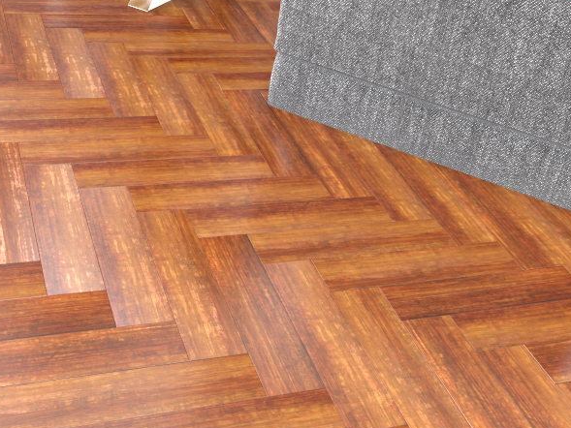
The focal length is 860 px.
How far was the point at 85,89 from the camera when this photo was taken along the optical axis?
2.85 m

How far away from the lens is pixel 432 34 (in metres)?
2.59

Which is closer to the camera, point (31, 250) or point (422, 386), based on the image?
point (422, 386)

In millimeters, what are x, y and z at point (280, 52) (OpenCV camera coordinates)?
(-16, -537, 2860)

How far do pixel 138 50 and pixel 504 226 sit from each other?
1.49 meters

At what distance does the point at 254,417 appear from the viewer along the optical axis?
1.76 metres

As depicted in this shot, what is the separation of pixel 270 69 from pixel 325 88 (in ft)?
1.43

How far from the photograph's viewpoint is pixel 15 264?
205cm

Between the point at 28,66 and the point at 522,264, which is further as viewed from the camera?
the point at 28,66

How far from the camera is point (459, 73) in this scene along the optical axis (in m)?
2.61

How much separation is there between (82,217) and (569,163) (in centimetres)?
143

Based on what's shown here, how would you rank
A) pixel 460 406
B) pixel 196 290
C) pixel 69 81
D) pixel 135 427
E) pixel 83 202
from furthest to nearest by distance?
1. pixel 69 81
2. pixel 83 202
3. pixel 196 290
4. pixel 460 406
5. pixel 135 427

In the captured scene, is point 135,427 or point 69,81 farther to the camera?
point 69,81

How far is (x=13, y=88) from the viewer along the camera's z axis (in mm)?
2781

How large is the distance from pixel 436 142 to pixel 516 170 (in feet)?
0.86

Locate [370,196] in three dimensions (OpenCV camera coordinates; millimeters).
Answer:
(253, -53, 2551)

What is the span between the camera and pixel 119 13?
3.44 meters

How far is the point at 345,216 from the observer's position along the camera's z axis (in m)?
2.44

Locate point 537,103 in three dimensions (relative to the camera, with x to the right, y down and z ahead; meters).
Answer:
(0.75, -0.33, 2.54)

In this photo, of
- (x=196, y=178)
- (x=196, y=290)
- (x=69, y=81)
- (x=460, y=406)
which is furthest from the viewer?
(x=69, y=81)

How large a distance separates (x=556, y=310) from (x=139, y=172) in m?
1.21

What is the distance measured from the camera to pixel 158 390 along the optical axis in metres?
1.78

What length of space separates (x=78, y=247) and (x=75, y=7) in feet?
5.26
